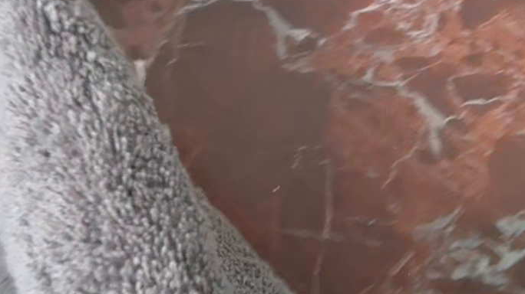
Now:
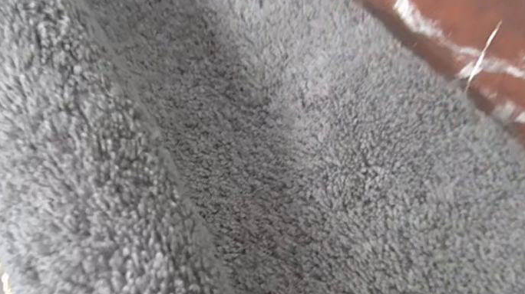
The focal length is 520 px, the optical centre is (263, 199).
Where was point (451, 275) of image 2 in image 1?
out of view
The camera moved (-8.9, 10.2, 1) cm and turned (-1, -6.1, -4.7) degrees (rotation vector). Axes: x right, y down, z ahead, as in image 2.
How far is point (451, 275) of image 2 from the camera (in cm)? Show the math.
Same point in image 1: out of view, so can't triangulate
Depth by eye ~ 18.9 cm
